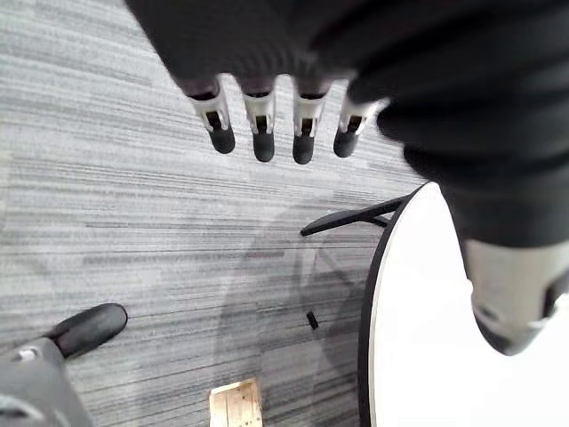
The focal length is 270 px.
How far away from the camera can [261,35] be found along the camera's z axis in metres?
0.061

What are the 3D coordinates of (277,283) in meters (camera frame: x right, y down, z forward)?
(-0.034, 0.149, 0.650)

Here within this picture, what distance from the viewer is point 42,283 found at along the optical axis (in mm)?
480

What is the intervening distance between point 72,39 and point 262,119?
2.248 ft

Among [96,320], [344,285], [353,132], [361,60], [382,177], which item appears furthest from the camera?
[382,177]

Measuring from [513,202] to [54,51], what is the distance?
79.5 centimetres

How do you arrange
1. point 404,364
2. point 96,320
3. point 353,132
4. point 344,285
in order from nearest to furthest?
point 353,132
point 404,364
point 96,320
point 344,285

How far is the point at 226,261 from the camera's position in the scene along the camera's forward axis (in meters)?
0.611

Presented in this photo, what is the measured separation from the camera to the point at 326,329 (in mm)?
681

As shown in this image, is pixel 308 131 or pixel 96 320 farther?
pixel 96 320

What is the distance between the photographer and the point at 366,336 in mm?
316

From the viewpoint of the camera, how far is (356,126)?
14.8 centimetres

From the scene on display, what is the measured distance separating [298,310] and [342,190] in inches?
14.34

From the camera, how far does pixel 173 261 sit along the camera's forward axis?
0.571 metres

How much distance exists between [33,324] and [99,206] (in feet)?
0.750

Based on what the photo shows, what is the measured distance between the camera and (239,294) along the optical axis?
0.610 m

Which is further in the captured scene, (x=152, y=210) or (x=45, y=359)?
(x=152, y=210)

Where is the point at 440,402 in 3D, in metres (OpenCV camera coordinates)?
(0.187, 0.227, 0.339)

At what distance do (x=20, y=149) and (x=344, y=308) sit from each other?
772 millimetres

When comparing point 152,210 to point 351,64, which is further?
point 152,210

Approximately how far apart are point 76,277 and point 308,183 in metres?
0.550

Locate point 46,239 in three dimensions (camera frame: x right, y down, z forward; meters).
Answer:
(-0.451, 0.033, 0.494)

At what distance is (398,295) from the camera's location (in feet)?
1.128
